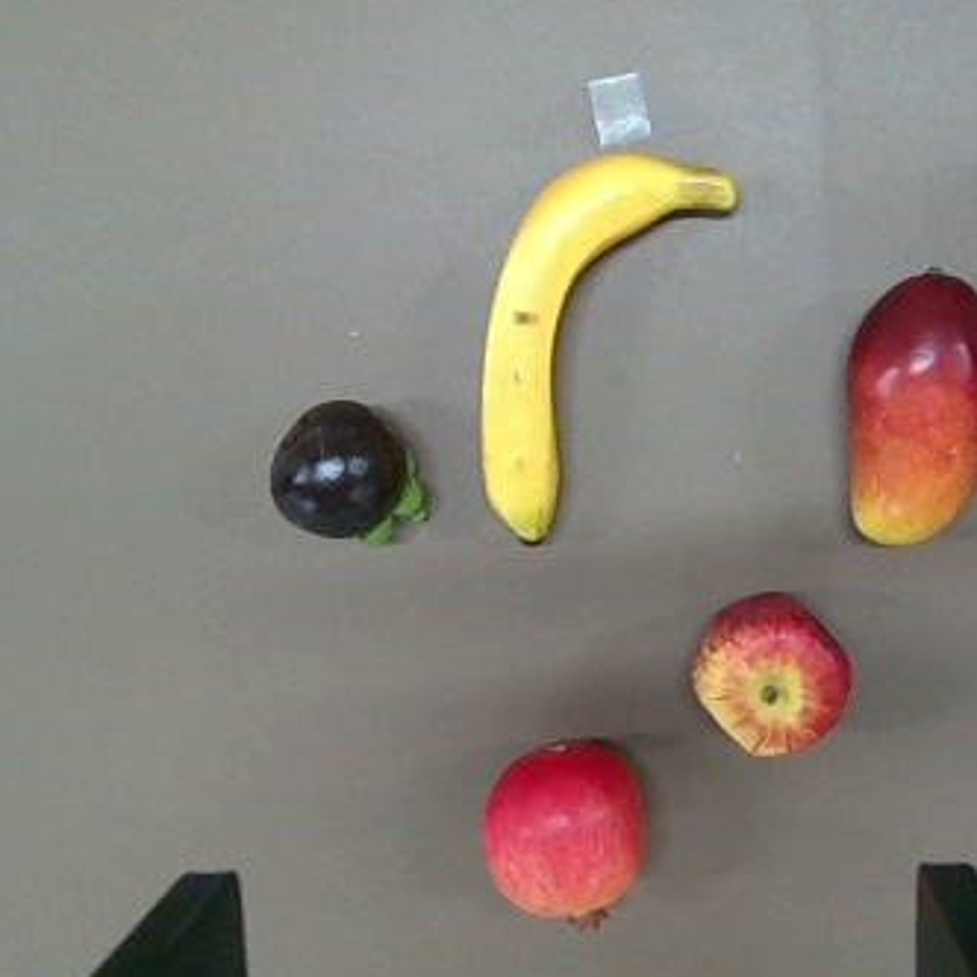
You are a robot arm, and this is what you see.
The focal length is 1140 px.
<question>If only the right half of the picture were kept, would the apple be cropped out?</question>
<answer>no</answer>
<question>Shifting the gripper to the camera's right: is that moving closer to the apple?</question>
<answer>yes</answer>
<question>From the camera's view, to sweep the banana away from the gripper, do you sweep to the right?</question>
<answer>no</answer>
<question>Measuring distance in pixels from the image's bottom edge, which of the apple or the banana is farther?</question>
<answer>the banana</answer>
